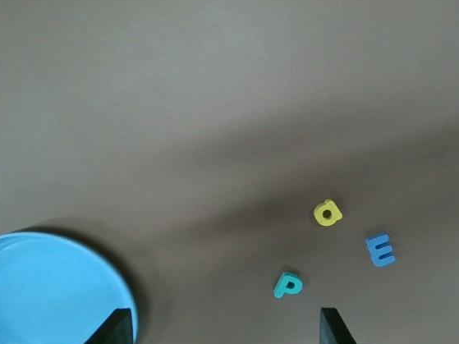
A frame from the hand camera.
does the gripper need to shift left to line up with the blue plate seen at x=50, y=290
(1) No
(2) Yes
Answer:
2
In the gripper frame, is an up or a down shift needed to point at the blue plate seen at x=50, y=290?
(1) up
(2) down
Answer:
2
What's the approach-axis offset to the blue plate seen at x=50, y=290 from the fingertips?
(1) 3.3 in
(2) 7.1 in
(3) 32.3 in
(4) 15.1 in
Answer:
2
